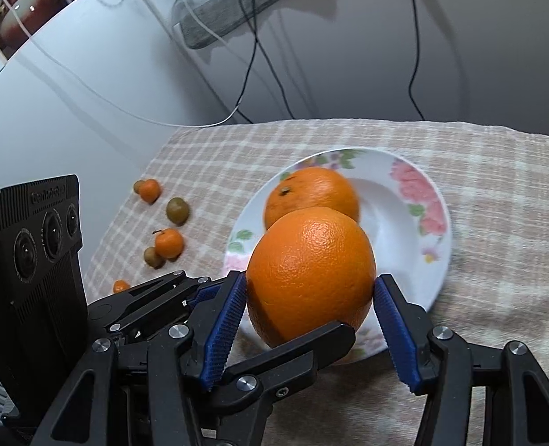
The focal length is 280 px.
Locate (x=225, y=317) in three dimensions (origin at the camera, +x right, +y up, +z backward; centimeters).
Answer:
(-1.8, -3.3, -9.2)

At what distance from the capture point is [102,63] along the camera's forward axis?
1.270 feet

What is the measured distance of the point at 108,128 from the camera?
443mm

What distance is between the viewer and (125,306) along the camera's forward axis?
0.451 ft

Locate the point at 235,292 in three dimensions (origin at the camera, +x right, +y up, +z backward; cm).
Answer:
(-1.6, -2.8, -10.8)

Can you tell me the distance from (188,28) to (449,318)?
612 mm

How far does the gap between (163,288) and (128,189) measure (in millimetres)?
427

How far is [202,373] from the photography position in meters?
0.068

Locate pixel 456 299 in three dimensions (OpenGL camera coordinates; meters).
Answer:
(0.120, -0.054, -0.150)

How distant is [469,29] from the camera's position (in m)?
0.214

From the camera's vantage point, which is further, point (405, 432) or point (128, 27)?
point (128, 27)

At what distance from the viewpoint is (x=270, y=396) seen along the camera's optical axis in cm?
7.5

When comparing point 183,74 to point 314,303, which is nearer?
point 314,303

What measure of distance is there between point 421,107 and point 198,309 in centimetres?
44.2

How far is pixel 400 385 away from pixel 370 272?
3.73 inches

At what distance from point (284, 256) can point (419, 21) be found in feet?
1.170

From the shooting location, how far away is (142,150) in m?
0.511

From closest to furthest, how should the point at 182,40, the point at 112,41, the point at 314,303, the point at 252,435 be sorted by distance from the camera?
the point at 252,435, the point at 314,303, the point at 112,41, the point at 182,40

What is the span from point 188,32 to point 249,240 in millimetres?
473

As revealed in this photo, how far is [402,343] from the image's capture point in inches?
2.99

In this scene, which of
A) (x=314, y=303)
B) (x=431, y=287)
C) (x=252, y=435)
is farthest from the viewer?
(x=431, y=287)

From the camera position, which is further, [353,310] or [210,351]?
[353,310]

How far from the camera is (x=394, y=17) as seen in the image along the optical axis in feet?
0.863
